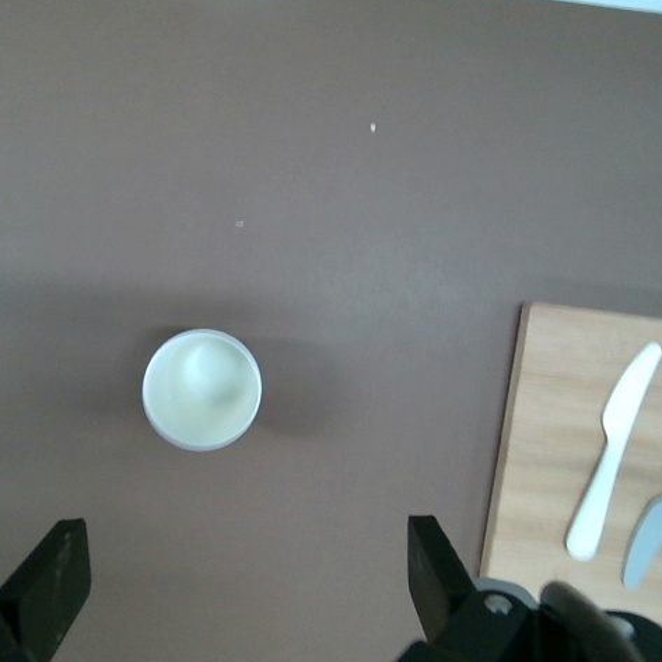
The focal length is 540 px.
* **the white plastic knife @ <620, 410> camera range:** 40.6 cm
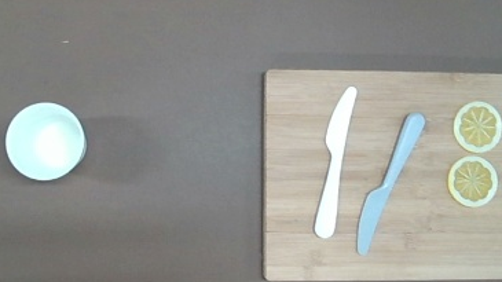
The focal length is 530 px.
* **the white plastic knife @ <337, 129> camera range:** 59.6 cm
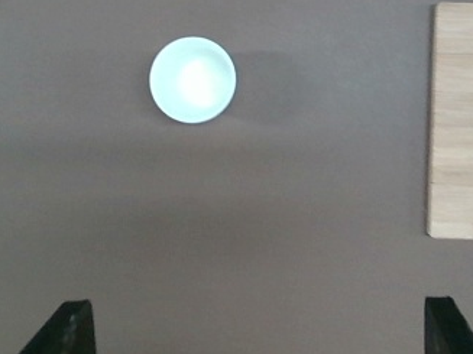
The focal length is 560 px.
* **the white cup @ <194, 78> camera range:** 52.8 cm
